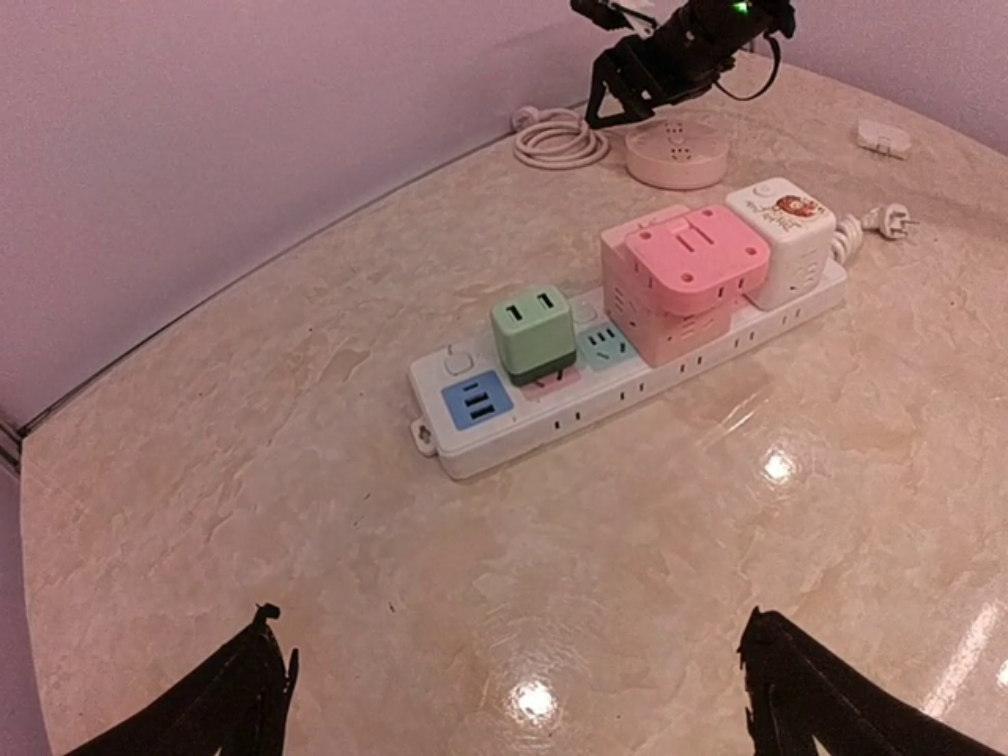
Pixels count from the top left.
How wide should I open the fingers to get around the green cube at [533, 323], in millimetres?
43 mm
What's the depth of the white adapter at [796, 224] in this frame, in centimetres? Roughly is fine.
28 cm
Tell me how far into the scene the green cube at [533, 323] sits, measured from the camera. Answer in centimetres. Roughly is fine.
29 cm
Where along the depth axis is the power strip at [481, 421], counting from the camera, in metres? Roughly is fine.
0.31 m
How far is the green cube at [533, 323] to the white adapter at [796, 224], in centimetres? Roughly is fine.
16 cm
